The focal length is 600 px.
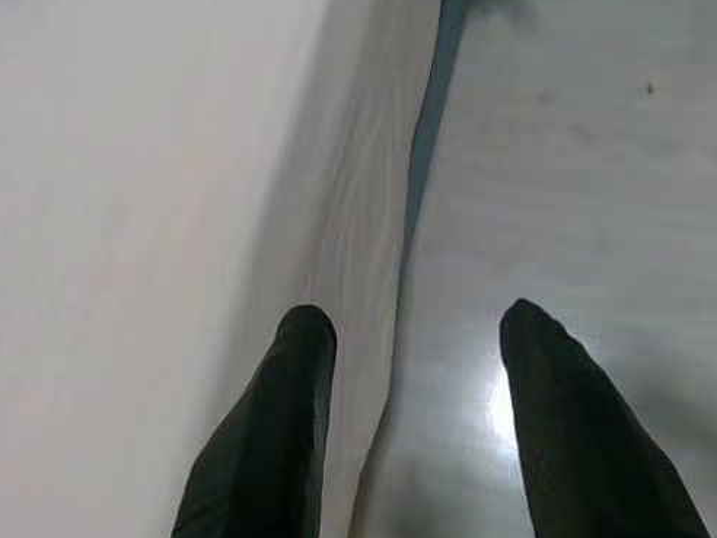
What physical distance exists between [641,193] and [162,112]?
2.123ft

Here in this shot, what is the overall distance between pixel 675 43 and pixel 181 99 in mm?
734

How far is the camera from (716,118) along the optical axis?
78.7 cm

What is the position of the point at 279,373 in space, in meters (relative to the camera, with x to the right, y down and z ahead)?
(-0.011, 0.015, 0.085)

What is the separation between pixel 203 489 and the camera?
7.0 centimetres

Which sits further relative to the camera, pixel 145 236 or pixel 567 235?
pixel 567 235

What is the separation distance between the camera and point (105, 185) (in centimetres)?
38.7

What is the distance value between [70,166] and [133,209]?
61mm

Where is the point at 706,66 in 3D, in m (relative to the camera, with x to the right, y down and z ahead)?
(0.485, -0.282, 0.799)

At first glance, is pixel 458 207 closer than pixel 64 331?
No

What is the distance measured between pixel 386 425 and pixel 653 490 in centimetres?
69.2

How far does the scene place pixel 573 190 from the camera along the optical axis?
798mm

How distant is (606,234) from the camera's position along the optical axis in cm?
78.5

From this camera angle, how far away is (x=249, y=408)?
80 millimetres

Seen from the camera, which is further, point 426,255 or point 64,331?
point 426,255

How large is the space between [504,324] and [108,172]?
34.8 centimetres

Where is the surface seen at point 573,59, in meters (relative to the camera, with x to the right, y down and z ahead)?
(0.310, -0.302, 0.832)

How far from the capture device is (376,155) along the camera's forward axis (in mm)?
494

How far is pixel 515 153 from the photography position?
0.818 m

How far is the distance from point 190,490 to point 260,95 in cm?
35.0

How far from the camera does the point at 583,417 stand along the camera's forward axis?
74mm
